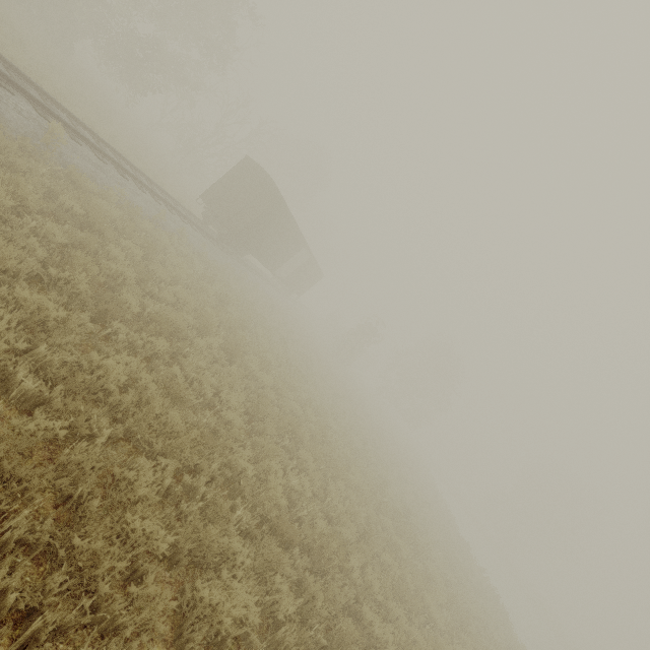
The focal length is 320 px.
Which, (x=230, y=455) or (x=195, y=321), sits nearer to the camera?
(x=230, y=455)

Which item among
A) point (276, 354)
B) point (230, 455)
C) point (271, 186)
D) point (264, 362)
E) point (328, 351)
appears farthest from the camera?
point (328, 351)

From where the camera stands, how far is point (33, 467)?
11.3 feet

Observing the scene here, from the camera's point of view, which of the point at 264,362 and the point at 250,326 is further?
the point at 250,326

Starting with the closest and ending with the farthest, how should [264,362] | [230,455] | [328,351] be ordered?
[230,455] < [264,362] < [328,351]

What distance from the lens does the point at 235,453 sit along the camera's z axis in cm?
603

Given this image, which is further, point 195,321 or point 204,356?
point 195,321

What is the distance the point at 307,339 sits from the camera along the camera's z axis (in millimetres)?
28266

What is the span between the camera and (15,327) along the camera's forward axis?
4.43m

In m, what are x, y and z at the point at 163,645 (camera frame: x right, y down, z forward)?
(-1.66, 3.29, 3.34)

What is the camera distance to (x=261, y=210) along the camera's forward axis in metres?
18.4

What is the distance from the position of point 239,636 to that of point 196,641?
113 centimetres

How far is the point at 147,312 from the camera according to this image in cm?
751

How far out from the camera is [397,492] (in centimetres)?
1662

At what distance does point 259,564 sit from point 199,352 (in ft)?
16.1

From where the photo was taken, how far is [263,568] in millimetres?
4934

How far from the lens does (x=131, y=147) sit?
65.4 ft

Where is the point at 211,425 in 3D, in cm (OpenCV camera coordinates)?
(-228, 202, 655)

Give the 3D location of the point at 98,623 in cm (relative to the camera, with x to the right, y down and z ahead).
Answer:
(-205, 269, 293)

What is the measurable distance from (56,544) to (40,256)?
477 centimetres

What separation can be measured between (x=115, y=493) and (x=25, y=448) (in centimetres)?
105

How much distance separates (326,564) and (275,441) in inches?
132
